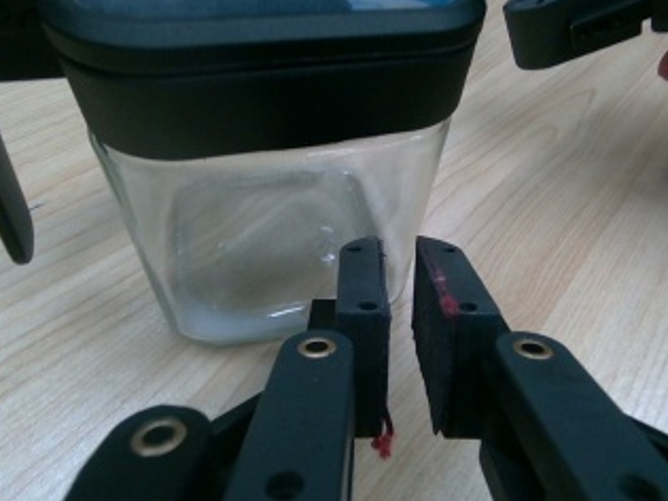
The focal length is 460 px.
Prompt: Distance of point [202, 389] from the lens?
(1) 1.6 cm
(2) 3.1 cm
(3) 6.2 cm
(4) 12.2 cm
Response: (4) 12.2 cm

Prompt: What's the distance to point [662, 361] from the camera position?
(1) 3.5 cm
(2) 13.3 cm
(3) 6.8 cm
Response: (2) 13.3 cm

Prompt: What depth would a depth sensor at the camera report for point [238, 117]?
(1) 13.6 cm
(2) 7.3 cm
(3) 3.9 cm
Response: (2) 7.3 cm

